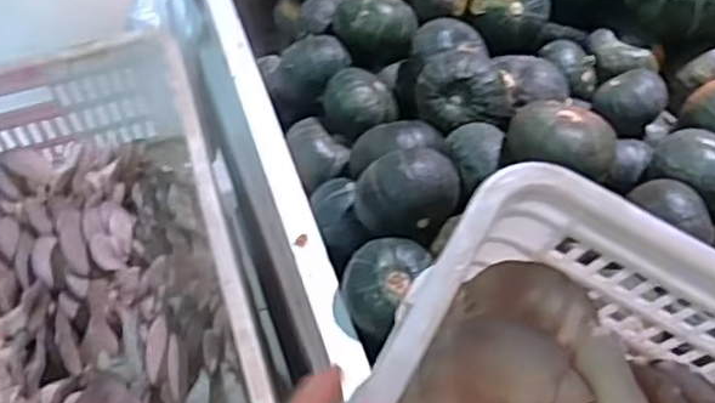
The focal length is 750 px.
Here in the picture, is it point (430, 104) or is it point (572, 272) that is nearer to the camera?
point (572, 272)

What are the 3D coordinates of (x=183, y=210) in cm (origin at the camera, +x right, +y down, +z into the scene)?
(-19.5, 1.0, 83.4)

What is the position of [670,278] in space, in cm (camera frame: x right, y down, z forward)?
(18.9, 4.6, 45.0)

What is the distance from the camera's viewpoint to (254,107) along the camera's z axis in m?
0.841

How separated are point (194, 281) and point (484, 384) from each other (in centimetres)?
37.5

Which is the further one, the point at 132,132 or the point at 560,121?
the point at 132,132

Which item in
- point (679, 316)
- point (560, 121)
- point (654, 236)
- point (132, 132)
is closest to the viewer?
point (654, 236)

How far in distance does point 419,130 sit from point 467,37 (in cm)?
16.2

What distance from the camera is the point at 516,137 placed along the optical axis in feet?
2.223

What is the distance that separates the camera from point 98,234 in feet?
2.656

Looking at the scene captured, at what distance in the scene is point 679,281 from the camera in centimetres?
44.9

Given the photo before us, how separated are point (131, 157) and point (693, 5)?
69.1 centimetres

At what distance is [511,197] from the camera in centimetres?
43.8

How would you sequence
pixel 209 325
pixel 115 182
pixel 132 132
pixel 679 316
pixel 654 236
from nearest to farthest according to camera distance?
1. pixel 654 236
2. pixel 679 316
3. pixel 209 325
4. pixel 115 182
5. pixel 132 132

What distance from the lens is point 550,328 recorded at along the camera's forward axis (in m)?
0.505

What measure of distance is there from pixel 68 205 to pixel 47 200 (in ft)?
0.080

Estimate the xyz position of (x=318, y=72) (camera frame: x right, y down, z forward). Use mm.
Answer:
(-45, -150, 865)

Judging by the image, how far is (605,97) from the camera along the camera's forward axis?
78.4 centimetres

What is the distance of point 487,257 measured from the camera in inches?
21.49

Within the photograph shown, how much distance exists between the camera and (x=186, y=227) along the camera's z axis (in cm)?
82.8

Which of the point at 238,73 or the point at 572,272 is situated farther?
the point at 238,73

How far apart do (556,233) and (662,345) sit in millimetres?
139

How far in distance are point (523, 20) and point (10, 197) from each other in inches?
24.65
